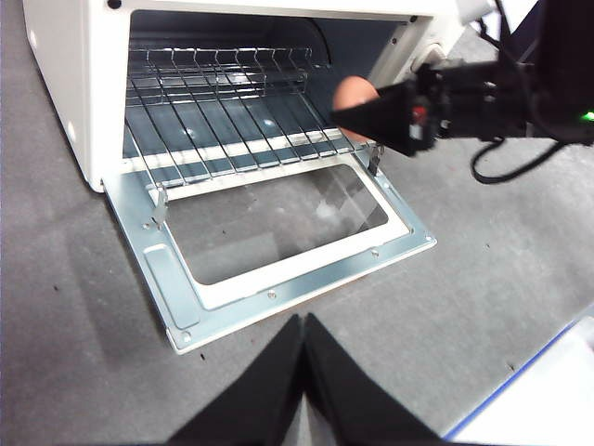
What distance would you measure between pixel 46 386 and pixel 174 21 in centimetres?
40.8

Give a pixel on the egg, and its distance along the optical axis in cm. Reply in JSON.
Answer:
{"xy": [353, 93], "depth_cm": 37.6}

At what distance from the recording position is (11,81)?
1.394 feet

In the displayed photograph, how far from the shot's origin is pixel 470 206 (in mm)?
591

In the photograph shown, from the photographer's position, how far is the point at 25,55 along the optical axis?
0.45 meters

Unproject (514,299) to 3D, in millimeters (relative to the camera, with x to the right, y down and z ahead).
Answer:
(254, 92, 512)

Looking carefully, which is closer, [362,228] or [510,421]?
[510,421]

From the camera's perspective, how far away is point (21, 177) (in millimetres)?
369

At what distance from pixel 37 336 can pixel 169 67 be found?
0.33 metres

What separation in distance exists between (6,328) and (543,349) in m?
0.52

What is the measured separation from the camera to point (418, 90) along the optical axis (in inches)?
13.52

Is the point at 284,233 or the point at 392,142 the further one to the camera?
the point at 284,233

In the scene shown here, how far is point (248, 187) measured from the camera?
1.516ft

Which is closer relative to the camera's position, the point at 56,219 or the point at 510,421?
the point at 56,219

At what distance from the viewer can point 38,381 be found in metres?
0.29

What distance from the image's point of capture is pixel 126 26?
250 millimetres

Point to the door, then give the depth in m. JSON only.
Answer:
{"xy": [279, 280], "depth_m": 0.362}

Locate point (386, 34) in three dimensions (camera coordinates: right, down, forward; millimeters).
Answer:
(81, -185, 415)

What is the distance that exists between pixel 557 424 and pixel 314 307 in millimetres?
277
